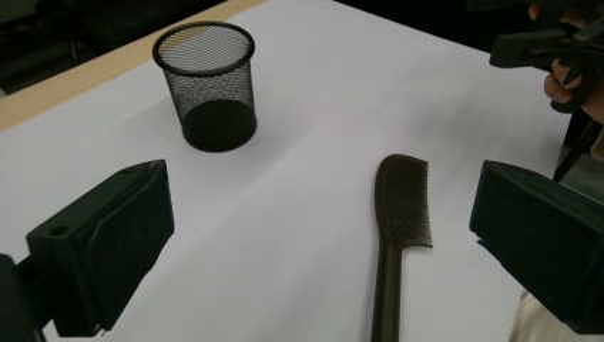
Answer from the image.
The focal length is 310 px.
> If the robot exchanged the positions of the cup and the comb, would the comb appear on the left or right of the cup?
Left
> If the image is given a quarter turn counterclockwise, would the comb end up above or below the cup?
Above
